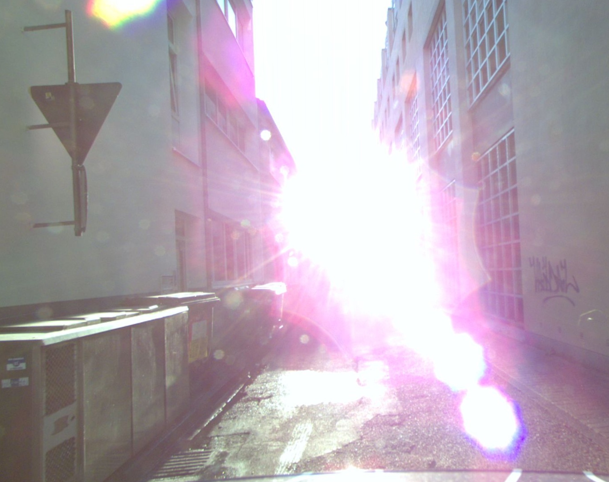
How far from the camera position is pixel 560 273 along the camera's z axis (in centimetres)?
578

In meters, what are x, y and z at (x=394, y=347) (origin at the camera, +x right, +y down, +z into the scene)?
(2.08, 2.37, 8.71)

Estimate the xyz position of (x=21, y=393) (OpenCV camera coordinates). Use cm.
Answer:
(-164, 92, 275)

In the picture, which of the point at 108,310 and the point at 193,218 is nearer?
the point at 108,310

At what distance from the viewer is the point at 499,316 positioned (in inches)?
368

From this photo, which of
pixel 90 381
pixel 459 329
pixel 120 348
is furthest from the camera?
pixel 459 329

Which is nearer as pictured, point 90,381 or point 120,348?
point 90,381

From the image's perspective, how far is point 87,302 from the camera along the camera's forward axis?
16.4ft

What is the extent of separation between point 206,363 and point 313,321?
9438mm

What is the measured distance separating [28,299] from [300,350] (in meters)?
6.42

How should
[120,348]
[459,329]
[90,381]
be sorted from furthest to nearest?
[459,329] > [120,348] > [90,381]

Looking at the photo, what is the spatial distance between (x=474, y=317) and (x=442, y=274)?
4.62 metres

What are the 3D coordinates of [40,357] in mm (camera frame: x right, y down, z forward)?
(-1816, 841, 3268)

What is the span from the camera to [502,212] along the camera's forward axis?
1072 centimetres

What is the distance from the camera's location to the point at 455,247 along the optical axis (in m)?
13.4

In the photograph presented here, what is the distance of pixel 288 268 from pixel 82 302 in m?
13.5

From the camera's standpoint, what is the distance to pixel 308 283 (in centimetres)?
2613

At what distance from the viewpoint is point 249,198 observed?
12486 millimetres

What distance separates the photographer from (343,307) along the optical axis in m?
20.2

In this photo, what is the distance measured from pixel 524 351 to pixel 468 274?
3.99m

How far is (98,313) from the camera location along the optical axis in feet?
16.9

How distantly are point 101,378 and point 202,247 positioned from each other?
5041mm

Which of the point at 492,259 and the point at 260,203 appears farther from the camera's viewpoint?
the point at 260,203
